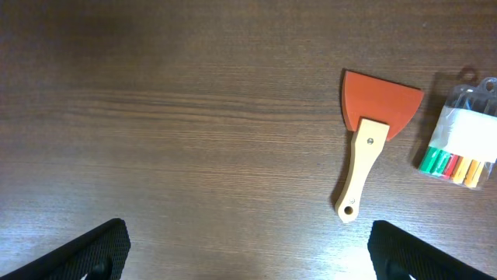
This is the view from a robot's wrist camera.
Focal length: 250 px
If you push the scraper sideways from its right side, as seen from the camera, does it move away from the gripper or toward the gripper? Toward the gripper
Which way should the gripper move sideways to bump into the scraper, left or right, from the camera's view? Right
